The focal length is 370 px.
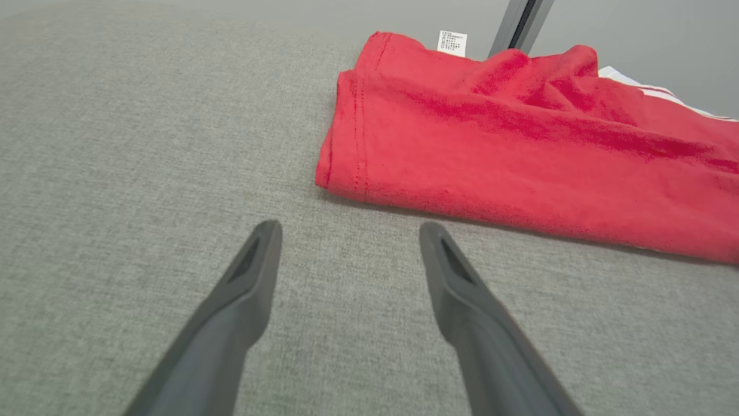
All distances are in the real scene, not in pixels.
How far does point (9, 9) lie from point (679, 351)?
1041 millimetres

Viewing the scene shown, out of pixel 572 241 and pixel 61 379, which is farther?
pixel 572 241

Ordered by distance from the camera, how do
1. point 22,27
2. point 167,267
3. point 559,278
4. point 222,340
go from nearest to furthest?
point 222,340 → point 167,267 → point 559,278 → point 22,27

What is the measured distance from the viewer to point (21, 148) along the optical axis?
0.174 meters

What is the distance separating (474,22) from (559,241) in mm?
574

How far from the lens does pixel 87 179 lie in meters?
0.165

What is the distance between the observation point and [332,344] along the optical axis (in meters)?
0.130

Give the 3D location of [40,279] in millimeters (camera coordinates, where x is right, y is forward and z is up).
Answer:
(-121, 130, -26)

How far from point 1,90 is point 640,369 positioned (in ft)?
1.181

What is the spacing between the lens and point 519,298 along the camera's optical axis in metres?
0.155

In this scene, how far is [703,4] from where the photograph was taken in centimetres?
59.1

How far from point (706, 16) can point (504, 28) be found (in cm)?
33.4

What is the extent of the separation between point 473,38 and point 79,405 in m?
0.709

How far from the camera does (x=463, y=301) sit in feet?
0.255

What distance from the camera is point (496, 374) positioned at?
66 mm

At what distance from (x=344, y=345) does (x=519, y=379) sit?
0.256 feet

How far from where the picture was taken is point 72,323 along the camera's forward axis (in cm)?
12.1

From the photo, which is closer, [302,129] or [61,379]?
[61,379]

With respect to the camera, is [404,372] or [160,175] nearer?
[404,372]

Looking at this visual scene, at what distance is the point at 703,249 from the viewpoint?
0.183 m

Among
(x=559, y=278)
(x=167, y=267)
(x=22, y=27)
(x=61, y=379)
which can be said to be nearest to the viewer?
(x=61, y=379)

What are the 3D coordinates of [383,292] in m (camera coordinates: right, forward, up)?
(0.006, 0.147, -0.034)

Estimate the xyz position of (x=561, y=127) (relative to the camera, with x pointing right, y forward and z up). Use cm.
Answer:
(11.9, 22.8, 5.0)
